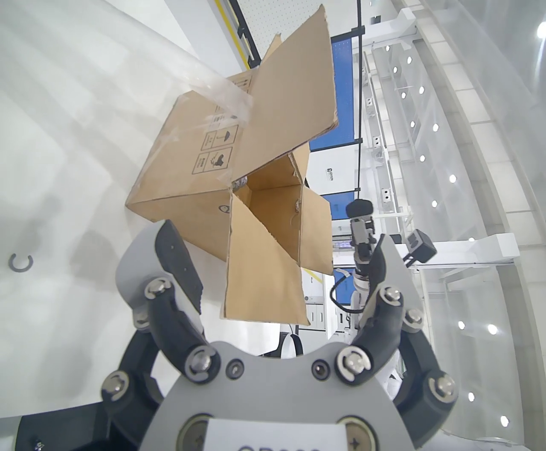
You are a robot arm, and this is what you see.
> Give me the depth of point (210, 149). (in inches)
9.7 in
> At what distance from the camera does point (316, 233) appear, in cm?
55.1 cm
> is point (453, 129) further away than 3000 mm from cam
yes
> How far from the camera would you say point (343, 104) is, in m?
2.501 m
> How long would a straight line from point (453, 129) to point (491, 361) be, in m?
5.834 m
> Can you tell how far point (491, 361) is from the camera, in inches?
164.3 in
